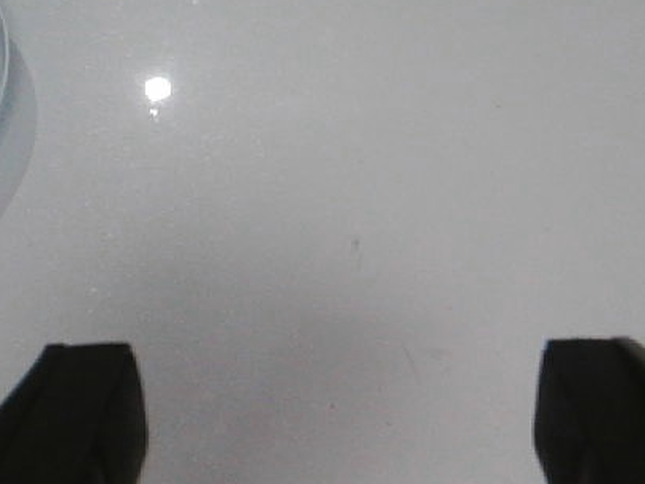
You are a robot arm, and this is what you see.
Question: How far into the scene is the spot at x=380, y=34, counting from the camera? (in millimetres)
Answer: 412 millimeters

Question: The spot at x=354, y=57 is how far from the camera? (in millimetres)
Answer: 406 millimeters

Question: Determine whether the spot at x=103, y=46 is located at a distance greater than 200 millimeters from the camera. (Y/N)
Answer: Y

Question: How far does the spot at x=452, y=380 lie from the point of view of this shot? (in millimetres)
Answer: 352 millimeters

Question: Find the depth of the spot at x=457, y=336. (in millimetres)
Answer: 358 millimeters

Question: Is the gap between the camera and the spot at x=62, y=30 smaller than 300 millimeters? (Y/N)
Answer: N

